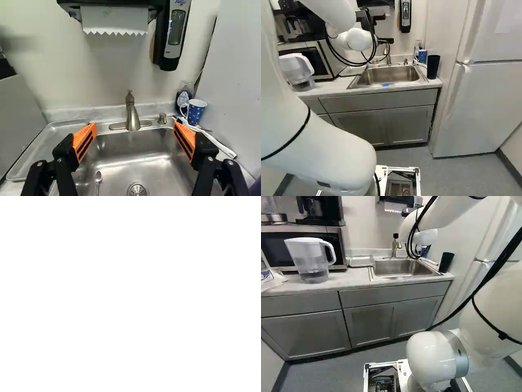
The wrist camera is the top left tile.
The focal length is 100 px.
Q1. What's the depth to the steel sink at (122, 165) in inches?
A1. 22.6 inches

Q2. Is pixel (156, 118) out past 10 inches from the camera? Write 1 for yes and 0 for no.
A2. 1

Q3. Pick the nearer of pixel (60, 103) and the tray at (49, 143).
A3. the tray at (49, 143)

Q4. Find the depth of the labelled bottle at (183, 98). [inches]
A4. 23.2 inches

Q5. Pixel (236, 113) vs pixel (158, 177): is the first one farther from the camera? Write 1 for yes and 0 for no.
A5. 0

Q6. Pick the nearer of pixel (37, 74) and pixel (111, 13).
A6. pixel (111, 13)

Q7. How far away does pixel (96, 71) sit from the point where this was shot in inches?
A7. 20.6 inches

